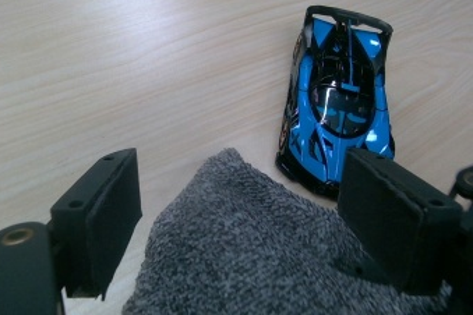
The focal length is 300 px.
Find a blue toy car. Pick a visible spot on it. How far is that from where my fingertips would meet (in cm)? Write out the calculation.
Where the fingertips would meet: pixel (236, 167), depth ≈ 11.4 cm
Blue toy car: pixel (336, 116), depth ≈ 19.3 cm
Forward = object depth - fingertip depth = 19.3 - 11.4 = 7.9 cm
Right of the fingertips ≈ 7.1 cm
Down from the fingertips ≈ -2.8 cm
Straight-line distance = sqrt(forward^2 + right^2 + down^2) = sqrt(7.9^2 + 7.1^2 + (-2.8)^2) = 11.0 cm
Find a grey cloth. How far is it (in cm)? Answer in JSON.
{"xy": [250, 248], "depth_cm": 11.4}
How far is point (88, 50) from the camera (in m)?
0.23
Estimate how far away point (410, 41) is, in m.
0.28
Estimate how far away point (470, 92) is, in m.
0.25
